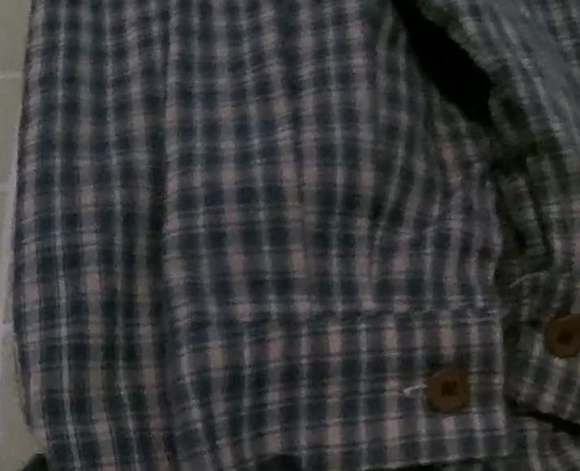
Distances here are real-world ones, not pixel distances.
**Measure how far the spot at pixel (214, 130) and the spot at pixel (214, 364) are from each other. Tell me briefly.**
Roughly 7.1 centimetres.

**Estimate the real-world distance between the spot at pixel (124, 273) and the spot at pixel (241, 210). Answer in a sentence.**
It comes to 3.8 centimetres.

**How far are the spot at pixel (260, 98) and the spot at pixel (287, 389) from each other? Tell me briefly.**
Straight line: 8.9 centimetres.

**Does the gap between the lens and the spot at pixel (131, 260) exceed 26 centimetres?**
Nope.

**is the spot at pixel (260, 98) more distant from the lens than the spot at pixel (214, 364)**
Yep.

**Is the spot at pixel (287, 389) nearer the camera than the spot at pixel (214, 130), or is it the reverse? Tell me briefly.**
Closer: the spot at pixel (287, 389)

**From this vantage point, how far off is the spot at pixel (124, 273)? Tell me briefly.**
Looks like 16.4 centimetres.

**The spot at pixel (241, 210) is how far from the camera? Tell me briefly.**
17.3 centimetres or so.

